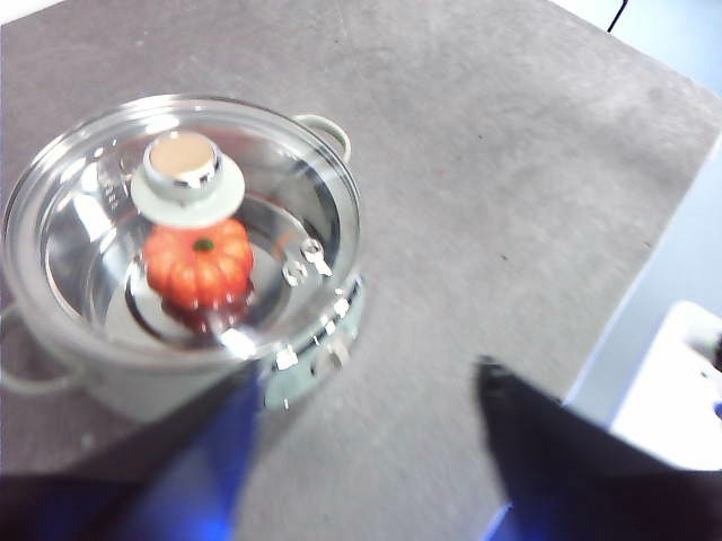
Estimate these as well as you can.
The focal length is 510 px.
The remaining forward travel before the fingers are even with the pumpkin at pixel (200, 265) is 24 centimeters.
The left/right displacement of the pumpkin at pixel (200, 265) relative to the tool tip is 13 centimeters left.
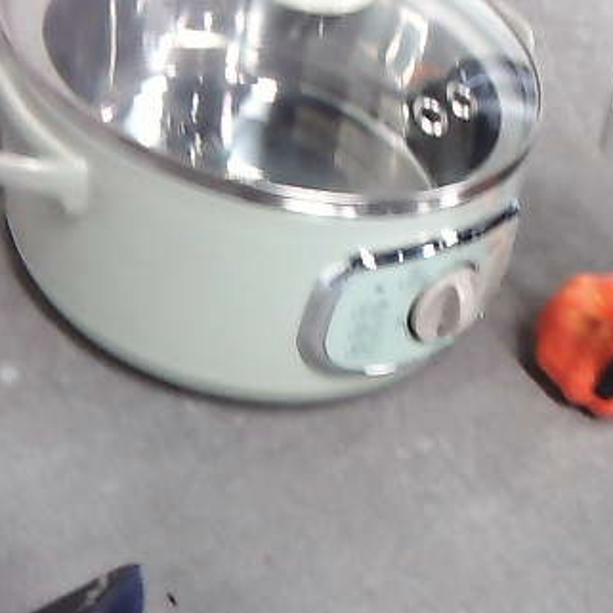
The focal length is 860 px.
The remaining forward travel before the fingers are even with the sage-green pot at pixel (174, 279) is 24 centimeters.
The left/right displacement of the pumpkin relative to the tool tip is 8 centimeters right.
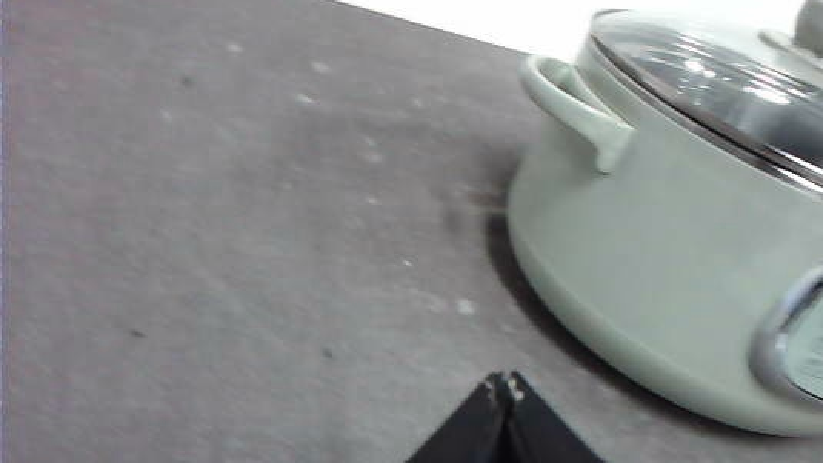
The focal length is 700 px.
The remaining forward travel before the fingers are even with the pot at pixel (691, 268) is 17 centimeters.
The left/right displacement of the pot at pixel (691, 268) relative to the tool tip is 8 centimeters right.
